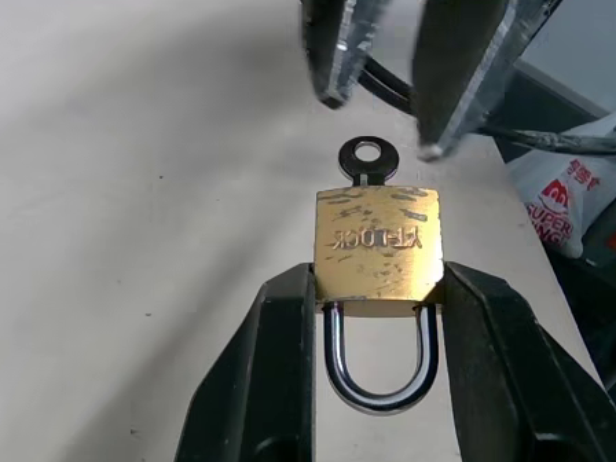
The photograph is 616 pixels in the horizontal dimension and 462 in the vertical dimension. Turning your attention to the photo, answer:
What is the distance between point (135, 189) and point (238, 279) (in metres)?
0.051

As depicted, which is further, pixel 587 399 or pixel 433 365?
pixel 433 365

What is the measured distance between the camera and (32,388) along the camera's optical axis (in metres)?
0.141

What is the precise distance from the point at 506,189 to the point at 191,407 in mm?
256

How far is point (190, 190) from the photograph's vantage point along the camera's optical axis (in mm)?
210

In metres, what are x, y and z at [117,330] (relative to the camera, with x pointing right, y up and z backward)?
(-0.056, -0.029, -0.161)

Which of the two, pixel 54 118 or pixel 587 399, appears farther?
pixel 54 118

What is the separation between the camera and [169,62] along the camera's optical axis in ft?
0.846

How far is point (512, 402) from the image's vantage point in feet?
0.212

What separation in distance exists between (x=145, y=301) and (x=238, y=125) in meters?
0.104

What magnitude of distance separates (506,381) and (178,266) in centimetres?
13.6

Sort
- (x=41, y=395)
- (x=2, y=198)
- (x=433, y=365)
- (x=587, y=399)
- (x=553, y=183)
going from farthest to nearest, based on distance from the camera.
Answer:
(x=553, y=183) → (x=2, y=198) → (x=41, y=395) → (x=433, y=365) → (x=587, y=399)

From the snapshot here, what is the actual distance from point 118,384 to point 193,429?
9.4cm

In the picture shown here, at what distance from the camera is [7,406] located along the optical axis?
0.445ft

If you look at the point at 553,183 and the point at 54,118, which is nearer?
the point at 54,118

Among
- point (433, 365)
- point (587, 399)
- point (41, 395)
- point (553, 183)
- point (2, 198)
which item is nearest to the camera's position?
point (587, 399)

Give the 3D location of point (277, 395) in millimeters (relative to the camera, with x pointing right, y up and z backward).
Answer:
(-4, -21, -68)

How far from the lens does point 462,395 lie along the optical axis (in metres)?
0.083

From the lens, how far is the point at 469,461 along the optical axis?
78 millimetres

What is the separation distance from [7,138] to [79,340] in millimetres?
83

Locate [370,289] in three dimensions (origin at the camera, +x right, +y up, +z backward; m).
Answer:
(0.011, -0.010, -0.093)

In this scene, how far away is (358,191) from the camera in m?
0.104

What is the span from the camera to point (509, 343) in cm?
7.1
